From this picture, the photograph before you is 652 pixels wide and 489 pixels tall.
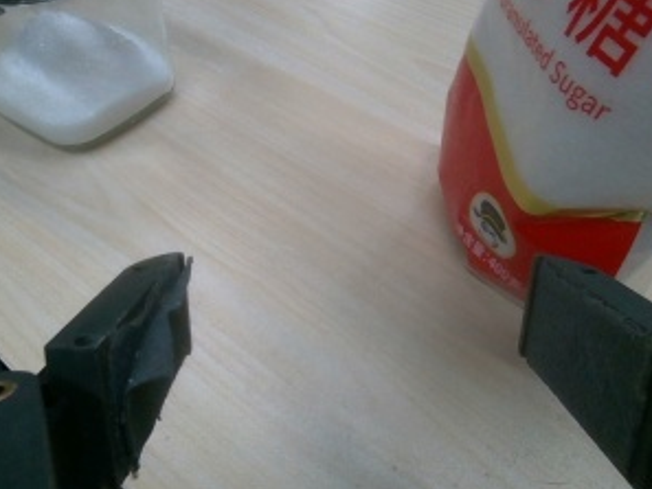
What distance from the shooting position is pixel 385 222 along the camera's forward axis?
0.203 metres

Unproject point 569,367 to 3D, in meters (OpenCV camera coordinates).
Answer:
(0.043, 0.022, 0.085)

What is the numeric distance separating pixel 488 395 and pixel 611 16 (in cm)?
11.4

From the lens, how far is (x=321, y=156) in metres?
0.226

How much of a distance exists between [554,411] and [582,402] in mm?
87

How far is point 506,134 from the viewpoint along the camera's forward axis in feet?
0.460

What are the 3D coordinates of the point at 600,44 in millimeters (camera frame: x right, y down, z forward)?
(59, -43, 105)

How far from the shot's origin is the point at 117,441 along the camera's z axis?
0.211 feet

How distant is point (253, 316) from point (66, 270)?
0.246 feet

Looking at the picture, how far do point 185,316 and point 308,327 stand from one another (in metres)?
0.087

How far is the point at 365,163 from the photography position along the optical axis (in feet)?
0.738

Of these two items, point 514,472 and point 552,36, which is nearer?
point 552,36

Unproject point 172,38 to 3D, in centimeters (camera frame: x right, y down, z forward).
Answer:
(-9.3, -12.4, 28.4)

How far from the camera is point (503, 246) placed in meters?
0.154

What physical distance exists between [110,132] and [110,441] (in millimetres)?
195

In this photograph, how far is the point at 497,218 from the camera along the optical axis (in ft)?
0.492

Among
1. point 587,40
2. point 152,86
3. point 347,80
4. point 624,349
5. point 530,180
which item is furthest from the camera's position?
point 347,80

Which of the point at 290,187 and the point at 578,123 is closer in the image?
the point at 578,123

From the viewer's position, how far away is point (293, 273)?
18.4 centimetres

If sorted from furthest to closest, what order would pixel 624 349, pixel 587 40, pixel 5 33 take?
pixel 5 33, pixel 587 40, pixel 624 349

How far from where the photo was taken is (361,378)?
160 mm

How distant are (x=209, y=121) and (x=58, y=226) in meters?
0.088

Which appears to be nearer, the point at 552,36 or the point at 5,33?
the point at 552,36
